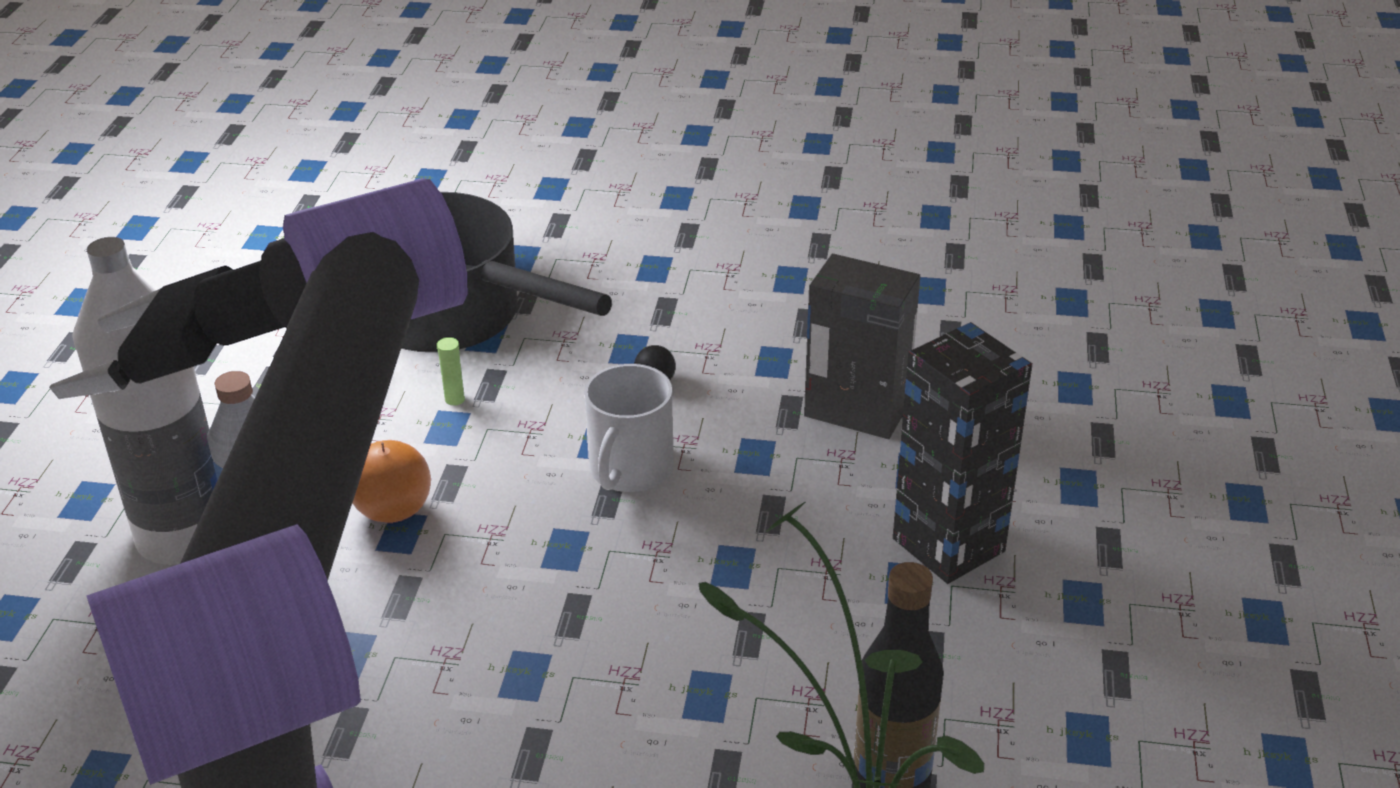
Input: How far is the mug near (633, 438) away from the bottle near (146, 420)? (in cm) Number only.
Output: 42
Input: Can you tell how far the bottle near (146, 420) is from the camera? (in cm) Number only.
Output: 138
Input: How far back from the lens is the mug near (633, 438)? (in cm) Number only.
Output: 151
